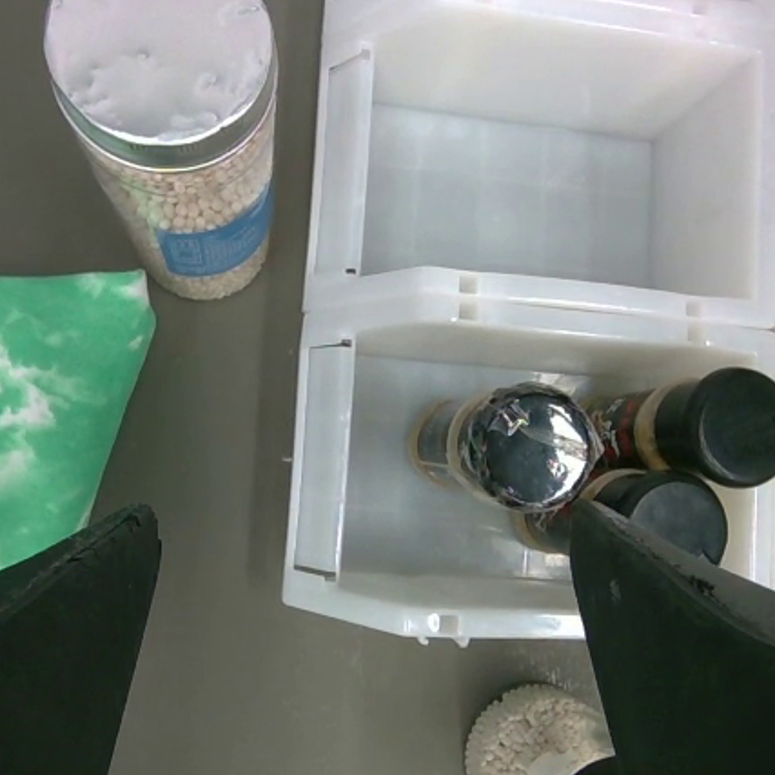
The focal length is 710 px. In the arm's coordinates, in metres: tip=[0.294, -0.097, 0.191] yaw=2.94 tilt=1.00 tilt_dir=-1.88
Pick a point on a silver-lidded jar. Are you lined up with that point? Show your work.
Silver-lidded jar: at (162, 75)
Where the gripper would land if lowered vertically: (312, 519)
Gap right in the picture ≈ -0.046 m
Gap up in the picture ≈ 0.109 m
Picture right, in the arm's axes = (cos(yaw), sin(yaw)) = (cos(2.94), sin(2.94)) = (-0.980, 0.200)
Picture up, in the arm's axes = (-sin(yaw), cos(yaw)) = (-0.200, -0.980)
Move = gap right · picture right + gap up · picture up = -0.046 · (-0.980, 0.200) + 0.109 · (-0.200, -0.980) = (0.023, -0.116) m
New position = tip + move = (0.294, -0.097) + (0.023, -0.116) = (0.317, -0.213) m
Length of the move = √(0.023² + (-0.116)²) = 0.118 m
Lined up (within 0.02 m)? 0.118 ≥ 0.02, so no
